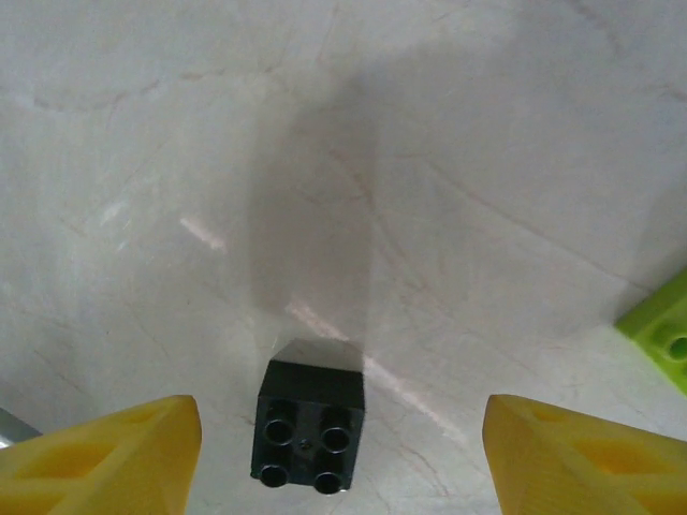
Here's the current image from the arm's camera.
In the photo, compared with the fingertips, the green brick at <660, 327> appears higher.
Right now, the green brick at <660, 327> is 3.9 inches from the gripper tips.
